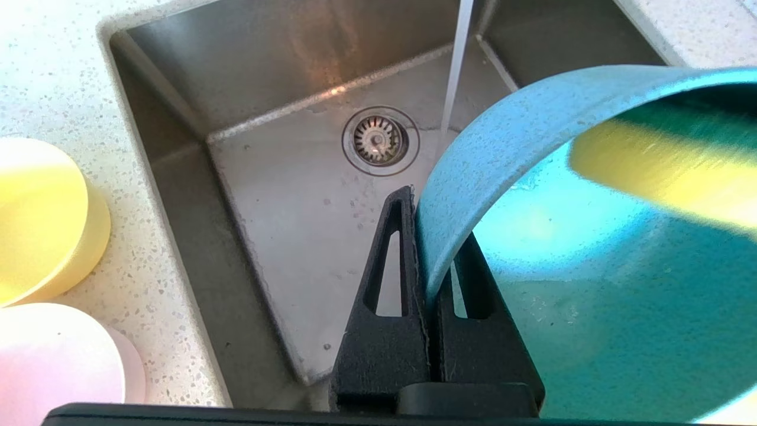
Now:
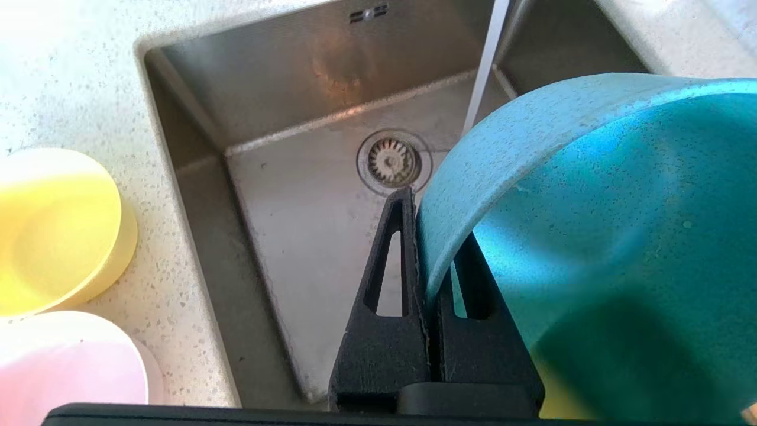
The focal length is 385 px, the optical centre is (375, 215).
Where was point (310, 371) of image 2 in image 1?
[305, 355]
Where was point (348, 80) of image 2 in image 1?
[328, 58]
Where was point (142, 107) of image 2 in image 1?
[109, 92]
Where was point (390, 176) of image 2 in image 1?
[377, 155]
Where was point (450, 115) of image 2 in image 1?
[436, 90]
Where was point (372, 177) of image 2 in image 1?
[358, 157]
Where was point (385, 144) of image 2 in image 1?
[371, 123]
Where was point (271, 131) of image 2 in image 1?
[253, 115]
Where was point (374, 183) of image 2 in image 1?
[361, 163]
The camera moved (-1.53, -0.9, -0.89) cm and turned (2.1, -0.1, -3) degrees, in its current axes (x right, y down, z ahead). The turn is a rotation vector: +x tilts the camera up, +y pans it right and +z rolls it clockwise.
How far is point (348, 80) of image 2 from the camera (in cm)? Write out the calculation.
In image 1: (328, 58)
Lens distortion: small
Without the rotation = (328, 58) rotated by (-2.1, 0.1, 3) degrees = (337, 72)
Parallax in x = 337 - 348 = -11 px
Pixels from centre = 337 - 375 = -38 px
Depth = (focal length * move right - pixels from centre * move ahead) / parallax = (385 * (-1.53) - (-38) * (-0.89)) / (-11) = (-589.05 - 33.82) / (-11) = -622.87 / (-11) = 56.6 cm
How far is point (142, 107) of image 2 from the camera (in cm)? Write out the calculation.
In image 1: (109, 92)
Lens distortion: small
Without the rotation = (109, 92) rotated by (-2.1, 0.1, 3) degrees = (119, 94)
Parallax in x = 119 - 142 = -23 px
Pixels from centre = 119 - 375 = -256 px
Depth = (focal length * move right - pixels from centre * move ahead) / parallax = (385 * (-1.53) - (-256) * (-0.89)) / (-23) = (-589.05 - 227.84) / (-23) = -816.89 / (-23) = 35.5 cm
